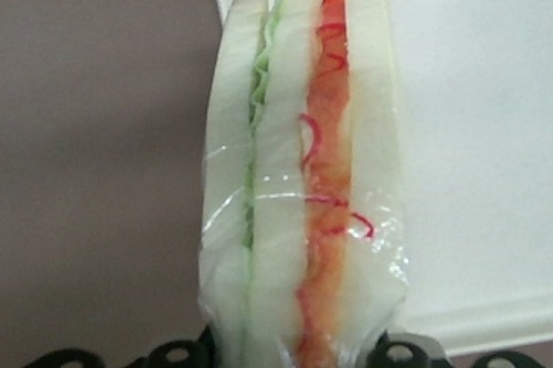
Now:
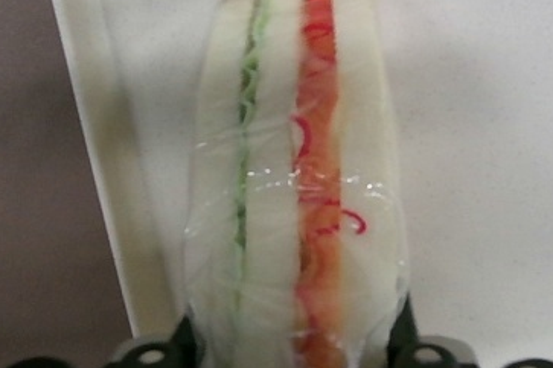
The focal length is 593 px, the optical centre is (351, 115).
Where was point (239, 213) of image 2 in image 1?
moved
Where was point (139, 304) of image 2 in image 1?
hidden
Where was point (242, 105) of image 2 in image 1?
moved
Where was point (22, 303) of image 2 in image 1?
[190, 210]
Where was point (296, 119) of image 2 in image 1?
moved
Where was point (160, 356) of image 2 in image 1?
on the gripper
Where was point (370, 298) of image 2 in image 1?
moved
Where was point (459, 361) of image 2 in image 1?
on the gripper
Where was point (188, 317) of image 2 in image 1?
on the gripper
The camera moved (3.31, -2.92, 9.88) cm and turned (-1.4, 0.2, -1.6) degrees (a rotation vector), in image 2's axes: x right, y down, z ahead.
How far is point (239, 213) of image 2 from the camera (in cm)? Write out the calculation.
Same point in image 1: it moved, so can't triangulate
Depth by eye ≈ 13.5 cm
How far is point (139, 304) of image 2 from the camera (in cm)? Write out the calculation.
Same point in image 1: hidden, so can't triangulate
Depth by eye ≈ 21.2 cm
